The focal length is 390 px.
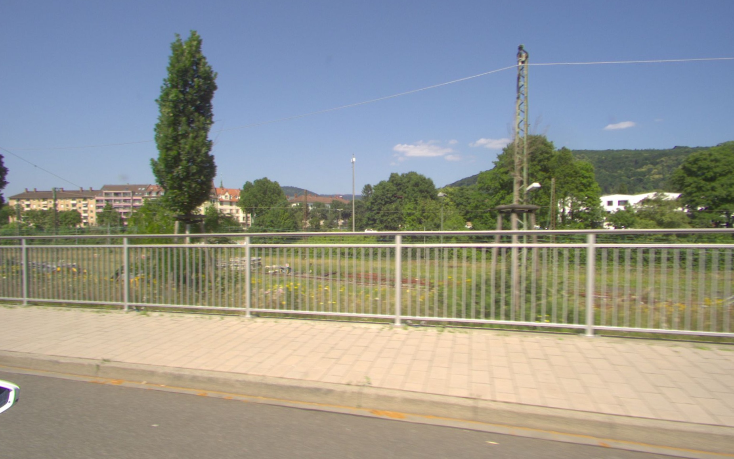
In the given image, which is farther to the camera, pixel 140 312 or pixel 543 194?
pixel 543 194

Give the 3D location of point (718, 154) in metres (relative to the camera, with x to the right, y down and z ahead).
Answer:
(60.67, -12.36, 67.94)

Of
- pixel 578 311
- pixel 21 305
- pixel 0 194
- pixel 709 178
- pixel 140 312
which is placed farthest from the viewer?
pixel 709 178

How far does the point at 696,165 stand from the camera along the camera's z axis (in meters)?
70.0

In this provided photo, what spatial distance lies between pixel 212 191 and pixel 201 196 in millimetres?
405

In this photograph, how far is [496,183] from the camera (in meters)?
79.6

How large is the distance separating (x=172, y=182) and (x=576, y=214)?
257 feet

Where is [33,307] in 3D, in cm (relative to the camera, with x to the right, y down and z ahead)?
(-627, 140, 724)

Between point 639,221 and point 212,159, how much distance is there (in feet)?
263

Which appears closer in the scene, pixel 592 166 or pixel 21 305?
pixel 21 305

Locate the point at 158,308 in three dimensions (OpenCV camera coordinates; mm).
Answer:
(-3764, 1375, 6982)

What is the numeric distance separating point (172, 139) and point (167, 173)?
718 millimetres

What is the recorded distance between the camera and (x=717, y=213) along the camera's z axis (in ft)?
216

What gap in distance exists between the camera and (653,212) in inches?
2728

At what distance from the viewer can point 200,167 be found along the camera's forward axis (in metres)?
8.54

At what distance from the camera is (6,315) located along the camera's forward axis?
21.5ft

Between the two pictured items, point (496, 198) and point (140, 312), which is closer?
point (140, 312)

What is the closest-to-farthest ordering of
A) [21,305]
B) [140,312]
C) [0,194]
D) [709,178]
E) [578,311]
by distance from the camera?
1. [578,311]
2. [140,312]
3. [21,305]
4. [0,194]
5. [709,178]

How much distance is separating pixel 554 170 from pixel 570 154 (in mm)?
3984

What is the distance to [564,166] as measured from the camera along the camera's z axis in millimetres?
75216

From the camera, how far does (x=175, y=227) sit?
340 inches

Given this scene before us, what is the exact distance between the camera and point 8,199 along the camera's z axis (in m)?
11.1

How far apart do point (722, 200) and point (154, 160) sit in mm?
85657
